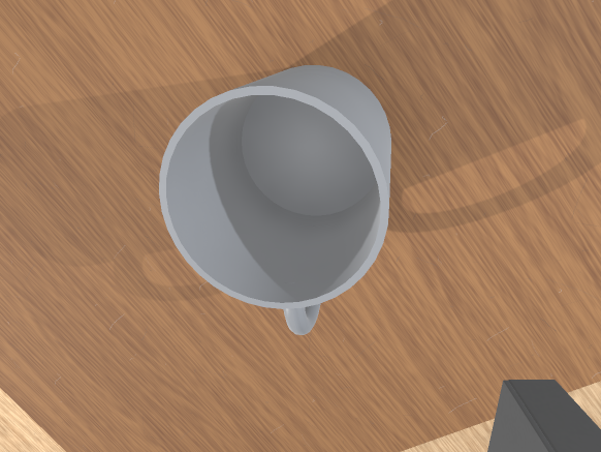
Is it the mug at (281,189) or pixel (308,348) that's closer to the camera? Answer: The mug at (281,189)
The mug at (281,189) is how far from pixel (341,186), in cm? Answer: 3.6 cm
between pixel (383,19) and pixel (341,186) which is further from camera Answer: Pixel (341,186)
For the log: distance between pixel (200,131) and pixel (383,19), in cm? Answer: 11.4 cm
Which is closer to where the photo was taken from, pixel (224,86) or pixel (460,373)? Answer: Pixel (224,86)
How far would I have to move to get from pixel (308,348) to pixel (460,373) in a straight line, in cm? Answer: 10.3 cm
